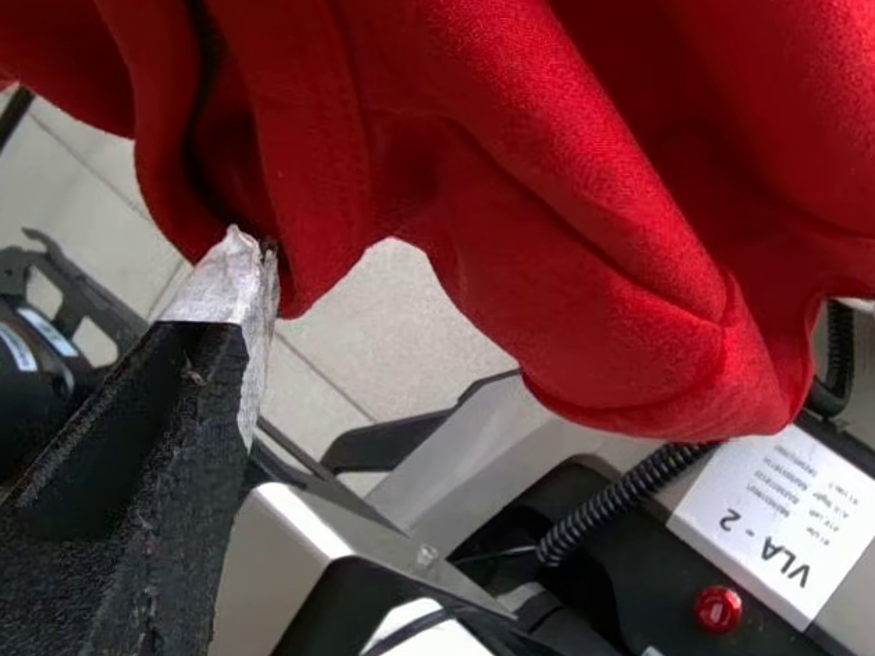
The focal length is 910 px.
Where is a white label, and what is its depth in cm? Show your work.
Pixel: (786, 510)
Edges: (709, 459), (852, 565)
Apparent size = sqrt((852 - 709)**2 + (565 - 459)**2) = 178 px
Real size ~ 10.1 cm
Distance = focal length * real size / apparent size = 910 * 10.1 / 178 = 51.6 cm
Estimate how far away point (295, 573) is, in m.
0.396
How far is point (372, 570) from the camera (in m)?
0.393
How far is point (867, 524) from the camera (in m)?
0.522
